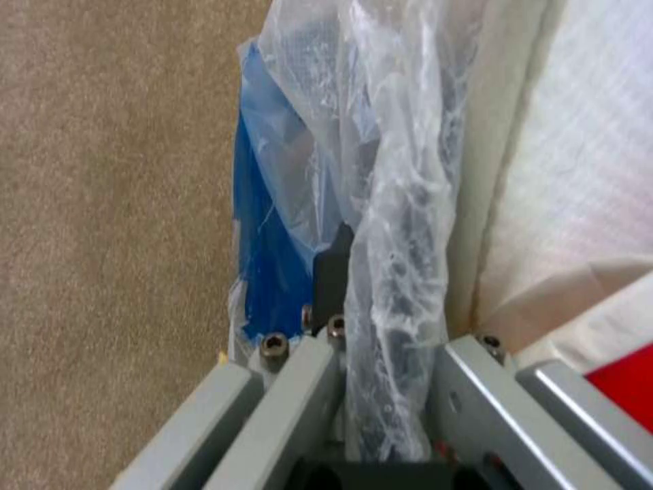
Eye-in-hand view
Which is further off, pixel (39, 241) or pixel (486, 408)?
Pixel (39, 241)
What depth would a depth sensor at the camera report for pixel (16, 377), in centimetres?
About 30.5 centimetres
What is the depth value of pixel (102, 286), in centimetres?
About 33.9 centimetres
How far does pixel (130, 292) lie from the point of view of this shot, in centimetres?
About 34.5 centimetres
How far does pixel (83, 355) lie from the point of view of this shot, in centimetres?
About 32.3 centimetres
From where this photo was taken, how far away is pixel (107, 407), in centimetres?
About 32.1 centimetres
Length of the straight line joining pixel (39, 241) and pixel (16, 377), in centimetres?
About 9.8 centimetres
